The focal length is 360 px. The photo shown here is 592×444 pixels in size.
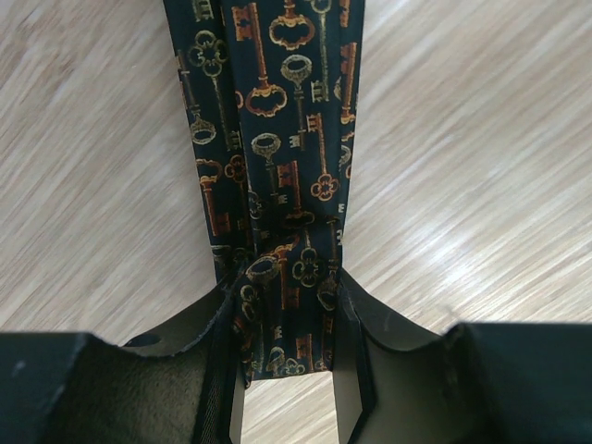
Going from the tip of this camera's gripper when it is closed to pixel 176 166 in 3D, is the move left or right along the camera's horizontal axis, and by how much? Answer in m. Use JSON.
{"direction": "left", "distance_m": 0.039}

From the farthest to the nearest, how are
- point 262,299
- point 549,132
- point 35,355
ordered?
point 549,132
point 262,299
point 35,355

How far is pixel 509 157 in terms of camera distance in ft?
0.47

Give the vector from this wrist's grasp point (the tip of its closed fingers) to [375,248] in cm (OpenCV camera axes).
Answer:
(3.7, -0.8, 0.8)

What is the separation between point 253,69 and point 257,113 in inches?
0.48

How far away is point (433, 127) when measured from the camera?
0.437 ft

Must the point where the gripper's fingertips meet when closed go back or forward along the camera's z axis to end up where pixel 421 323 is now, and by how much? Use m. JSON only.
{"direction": "forward", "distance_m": 0.036}

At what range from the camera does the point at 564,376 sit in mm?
31

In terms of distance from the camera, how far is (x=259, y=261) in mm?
114

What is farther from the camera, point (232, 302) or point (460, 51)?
point (460, 51)

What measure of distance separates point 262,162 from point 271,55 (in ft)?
0.10

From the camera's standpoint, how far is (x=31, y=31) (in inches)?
3.97

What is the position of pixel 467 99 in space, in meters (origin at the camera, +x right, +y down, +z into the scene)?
(0.061, -0.045, 0.130)

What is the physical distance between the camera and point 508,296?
0.607 feet

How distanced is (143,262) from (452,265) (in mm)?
136

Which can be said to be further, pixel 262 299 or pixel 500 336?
pixel 262 299

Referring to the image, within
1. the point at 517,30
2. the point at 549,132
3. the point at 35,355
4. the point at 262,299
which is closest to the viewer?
the point at 35,355

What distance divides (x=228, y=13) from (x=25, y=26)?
0.188 ft

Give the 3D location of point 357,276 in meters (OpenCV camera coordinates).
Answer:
(0.027, 0.023, 0.163)

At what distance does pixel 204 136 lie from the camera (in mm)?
116

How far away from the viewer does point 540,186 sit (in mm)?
153

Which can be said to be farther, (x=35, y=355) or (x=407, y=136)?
(x=407, y=136)

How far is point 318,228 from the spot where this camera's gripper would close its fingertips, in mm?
37

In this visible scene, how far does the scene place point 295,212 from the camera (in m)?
0.12

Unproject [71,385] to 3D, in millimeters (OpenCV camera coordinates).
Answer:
(-19, 14, 31)
